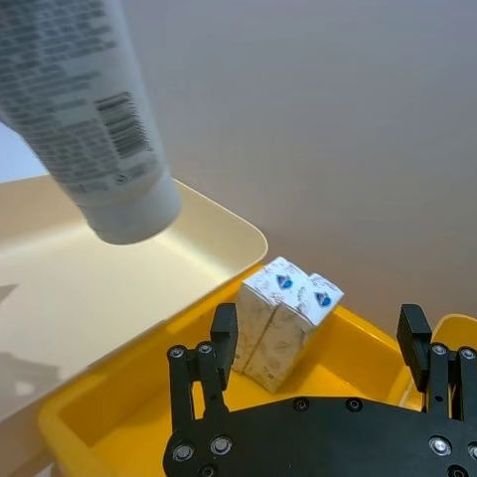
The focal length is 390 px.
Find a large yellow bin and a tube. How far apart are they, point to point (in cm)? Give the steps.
Large yellow bin: at (104, 426), depth ~ 27.9 cm
Tube: at (58, 69), depth ~ 14.3 cm
Difference in the image plane ~ 20.4 cm
Depth difference = 27.9 - 14.3 = 13.6 cm
Straight-line distance = sqrt(difference in the image plane**2 + depth difference**2) = sqrt(20.4**2 + 13.6**2) = 24.5 cm
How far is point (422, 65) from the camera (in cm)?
31.2
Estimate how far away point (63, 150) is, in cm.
16.2
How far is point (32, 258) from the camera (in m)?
0.417
